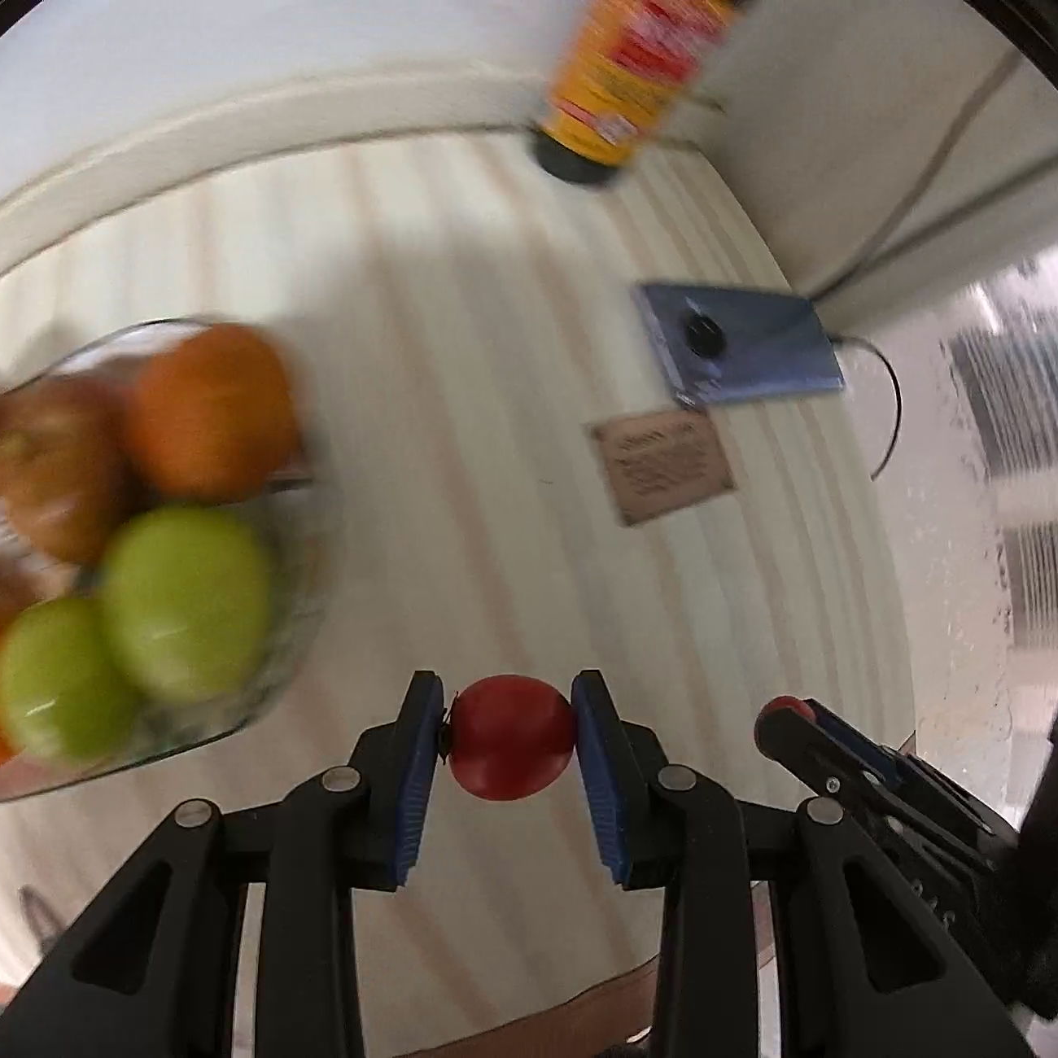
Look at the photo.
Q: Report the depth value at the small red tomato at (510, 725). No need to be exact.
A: The depth is 10 cm.
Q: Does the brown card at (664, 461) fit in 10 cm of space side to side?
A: Yes
